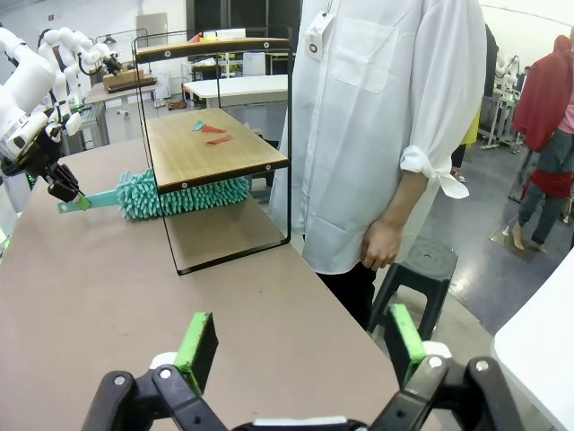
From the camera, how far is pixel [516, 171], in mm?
3023
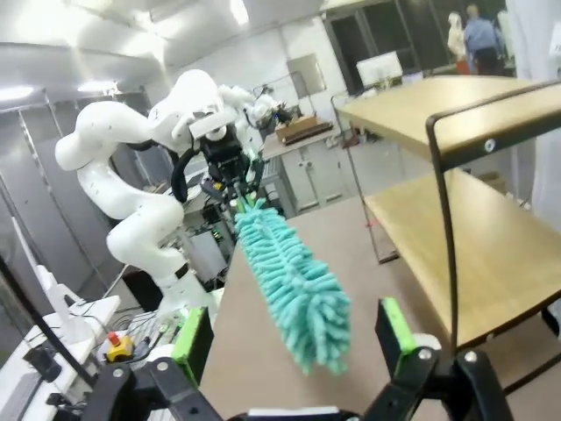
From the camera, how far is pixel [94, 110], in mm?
651
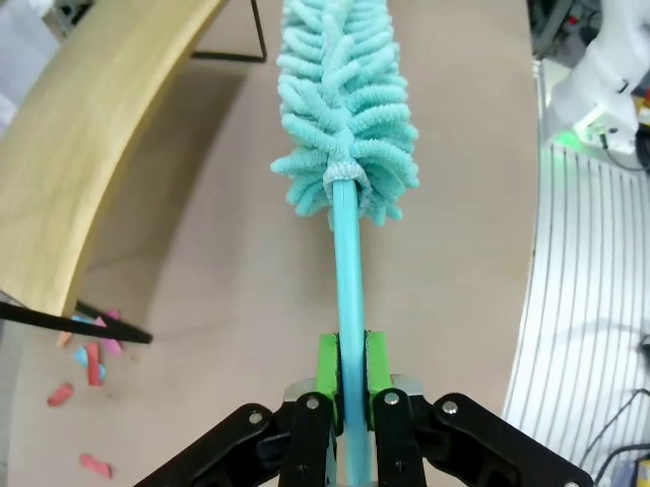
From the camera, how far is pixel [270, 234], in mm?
402
